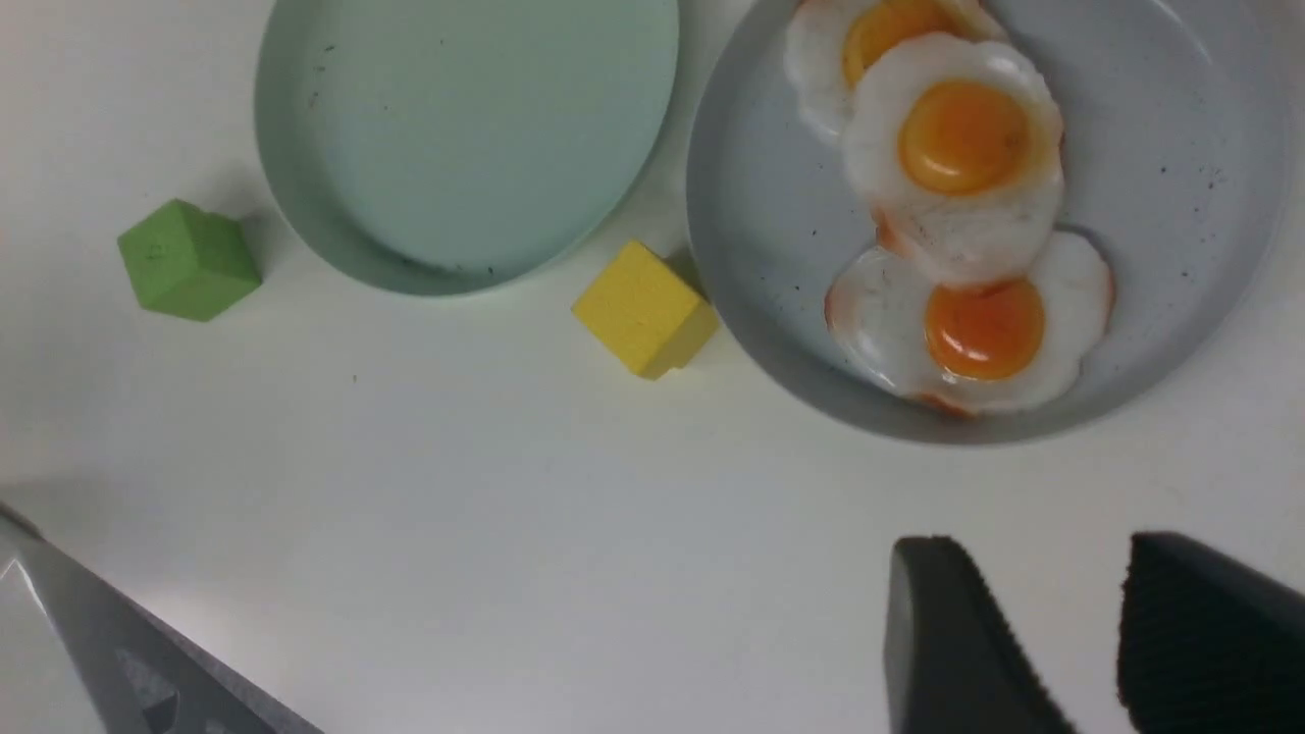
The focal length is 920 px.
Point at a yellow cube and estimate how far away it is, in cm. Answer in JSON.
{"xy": [643, 308], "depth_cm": 31.7}
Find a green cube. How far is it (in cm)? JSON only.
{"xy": [187, 258], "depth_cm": 37.5}
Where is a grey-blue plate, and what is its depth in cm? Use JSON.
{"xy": [1172, 153], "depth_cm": 30.1}
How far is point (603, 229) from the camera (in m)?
0.360
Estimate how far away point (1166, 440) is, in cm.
29.5
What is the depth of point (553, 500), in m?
0.357
